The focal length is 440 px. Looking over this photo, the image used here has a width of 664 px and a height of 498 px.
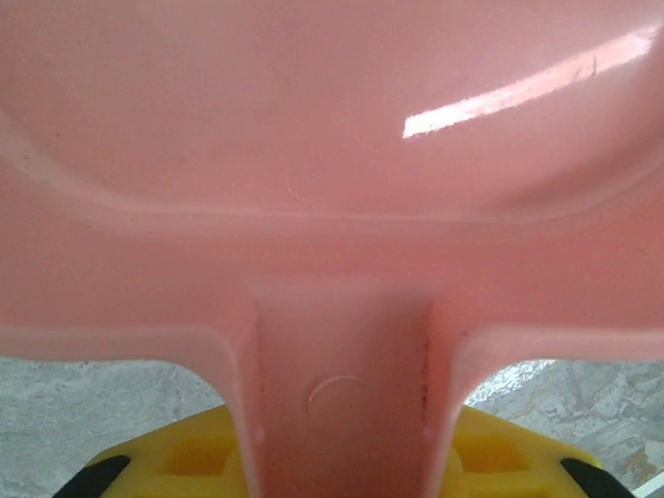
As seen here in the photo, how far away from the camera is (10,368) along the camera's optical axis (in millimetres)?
246

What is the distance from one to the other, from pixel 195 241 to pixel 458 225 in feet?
0.136

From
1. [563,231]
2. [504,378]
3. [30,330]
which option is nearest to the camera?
[30,330]

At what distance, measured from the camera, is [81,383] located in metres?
0.246

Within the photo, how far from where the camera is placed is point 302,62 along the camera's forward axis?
0.068 m

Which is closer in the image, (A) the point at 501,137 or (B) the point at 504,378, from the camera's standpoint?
(A) the point at 501,137

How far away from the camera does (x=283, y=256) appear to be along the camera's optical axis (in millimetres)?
62

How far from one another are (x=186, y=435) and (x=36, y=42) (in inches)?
2.60

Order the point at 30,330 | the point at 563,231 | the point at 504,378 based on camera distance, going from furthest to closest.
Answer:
1. the point at 504,378
2. the point at 563,231
3. the point at 30,330

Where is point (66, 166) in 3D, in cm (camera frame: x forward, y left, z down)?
(7.3, 4.5, -1.4)

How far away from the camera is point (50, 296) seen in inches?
2.06

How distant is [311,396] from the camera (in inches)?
2.23

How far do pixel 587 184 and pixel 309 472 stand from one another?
63 mm

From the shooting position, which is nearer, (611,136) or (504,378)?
(611,136)

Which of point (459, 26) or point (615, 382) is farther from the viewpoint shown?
point (615, 382)

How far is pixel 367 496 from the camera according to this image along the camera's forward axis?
62mm

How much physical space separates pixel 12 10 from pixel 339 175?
55 mm

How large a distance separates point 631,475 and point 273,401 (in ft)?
0.932

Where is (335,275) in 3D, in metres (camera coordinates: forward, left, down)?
(0.056, -0.001, 0.003)

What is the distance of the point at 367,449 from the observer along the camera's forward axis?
5.9 cm

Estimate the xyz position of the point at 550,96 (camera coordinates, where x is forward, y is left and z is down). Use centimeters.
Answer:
(6.9, -3.5, -2.4)

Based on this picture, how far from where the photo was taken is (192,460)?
7.1cm

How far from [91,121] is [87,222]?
0.017 metres
